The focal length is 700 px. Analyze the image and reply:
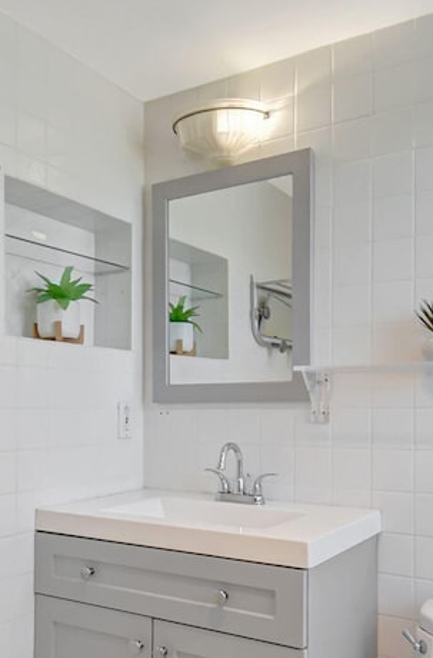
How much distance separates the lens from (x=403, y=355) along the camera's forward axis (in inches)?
76.5

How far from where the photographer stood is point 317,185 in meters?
2.16

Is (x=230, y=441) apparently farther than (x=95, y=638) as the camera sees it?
Yes

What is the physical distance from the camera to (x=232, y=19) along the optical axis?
2.08m

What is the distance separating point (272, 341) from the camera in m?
2.13

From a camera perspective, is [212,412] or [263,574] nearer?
[263,574]

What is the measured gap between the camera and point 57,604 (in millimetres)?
1801

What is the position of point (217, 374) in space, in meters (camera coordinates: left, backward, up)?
(0.00, -2.24, -0.15)

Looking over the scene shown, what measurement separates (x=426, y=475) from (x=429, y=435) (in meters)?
0.11

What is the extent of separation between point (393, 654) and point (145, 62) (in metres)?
1.86

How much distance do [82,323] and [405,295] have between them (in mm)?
963

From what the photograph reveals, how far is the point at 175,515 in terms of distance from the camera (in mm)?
2087

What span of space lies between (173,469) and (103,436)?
0.87ft

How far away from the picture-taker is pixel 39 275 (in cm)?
215

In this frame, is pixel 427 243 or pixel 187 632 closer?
pixel 187 632

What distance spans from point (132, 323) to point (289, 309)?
0.57m

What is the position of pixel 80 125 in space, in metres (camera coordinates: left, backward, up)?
(0.41, -2.26, 0.59)

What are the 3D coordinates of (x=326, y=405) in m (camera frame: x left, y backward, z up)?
(-0.32, -2.04, -0.23)

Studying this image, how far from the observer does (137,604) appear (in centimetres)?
165

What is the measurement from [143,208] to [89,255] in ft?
0.86

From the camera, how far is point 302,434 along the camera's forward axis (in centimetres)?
206
